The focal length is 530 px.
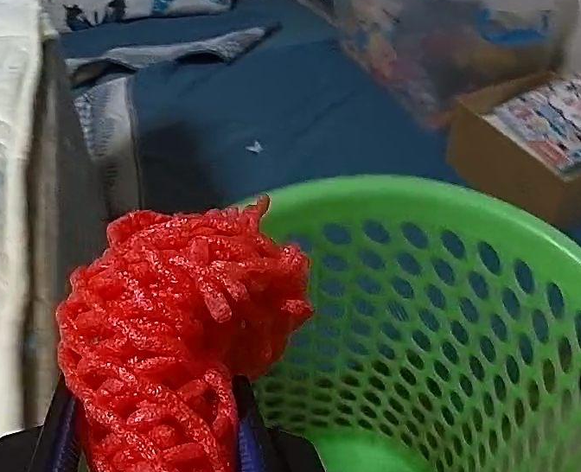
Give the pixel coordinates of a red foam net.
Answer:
(173,373)

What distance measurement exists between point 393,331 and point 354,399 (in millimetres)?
80

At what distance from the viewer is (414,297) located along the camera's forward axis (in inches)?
12.97

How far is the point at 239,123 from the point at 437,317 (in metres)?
0.600

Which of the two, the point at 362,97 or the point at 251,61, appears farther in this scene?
the point at 251,61

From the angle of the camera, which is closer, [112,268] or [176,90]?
[112,268]

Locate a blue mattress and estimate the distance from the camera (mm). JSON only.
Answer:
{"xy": [278, 113], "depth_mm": 874}

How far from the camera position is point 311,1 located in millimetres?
1263

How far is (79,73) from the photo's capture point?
1.022 meters

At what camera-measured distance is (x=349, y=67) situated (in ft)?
3.276

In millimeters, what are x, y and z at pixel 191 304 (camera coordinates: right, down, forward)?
(-21, 15, 113)

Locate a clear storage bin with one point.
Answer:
(450, 27)

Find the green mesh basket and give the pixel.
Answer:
[536,322]

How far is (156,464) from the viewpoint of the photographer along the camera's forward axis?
3.32 inches

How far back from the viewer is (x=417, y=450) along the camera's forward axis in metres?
0.402

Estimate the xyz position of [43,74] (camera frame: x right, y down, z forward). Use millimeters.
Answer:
(-177, -123, 351)

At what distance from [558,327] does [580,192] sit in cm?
45.7

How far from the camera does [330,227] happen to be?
0.977 feet

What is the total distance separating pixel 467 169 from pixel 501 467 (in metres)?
0.496

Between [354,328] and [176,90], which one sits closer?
[354,328]

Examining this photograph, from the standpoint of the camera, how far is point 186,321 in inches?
4.25

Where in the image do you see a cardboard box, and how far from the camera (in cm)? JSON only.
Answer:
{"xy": [550, 139], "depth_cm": 69.6}
